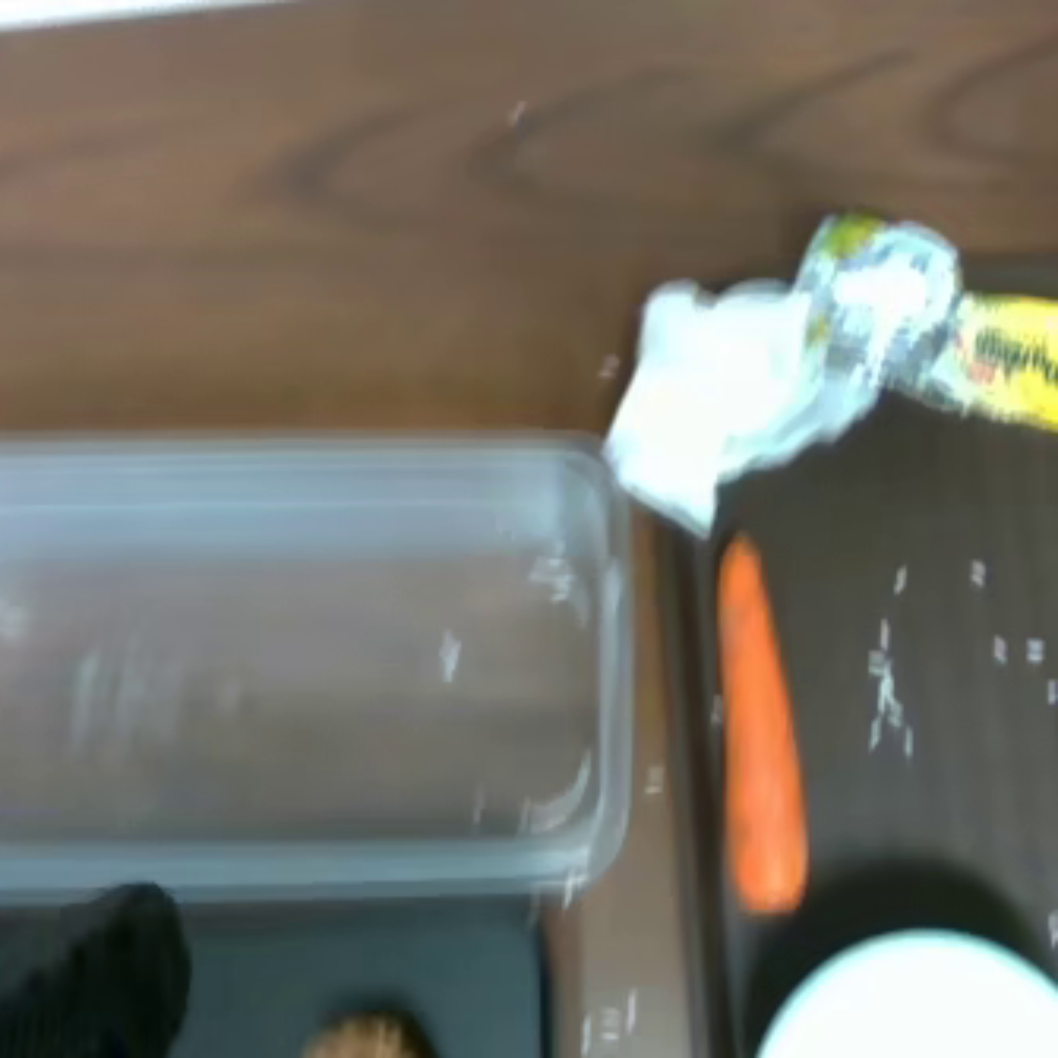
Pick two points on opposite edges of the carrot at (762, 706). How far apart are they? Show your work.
True size ≈ 13.3 cm
Edge pixels: (756, 550), (770, 910)
Size in the image = √((770 − 756)² + (910 − 550)²) = 360 px
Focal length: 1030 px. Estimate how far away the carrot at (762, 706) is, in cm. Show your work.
Depth = focal length × true size ÷ size in the image = 1030 × 13.3 ÷ 360 = 38.1 cm
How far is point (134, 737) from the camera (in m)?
0.39
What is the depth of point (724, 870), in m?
0.38
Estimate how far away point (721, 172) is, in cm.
45.8
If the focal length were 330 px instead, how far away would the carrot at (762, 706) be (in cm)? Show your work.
Depth = focal length × true size ÷ size in the image = 330 × 13.3 ÷ 360 = 12.2 cm
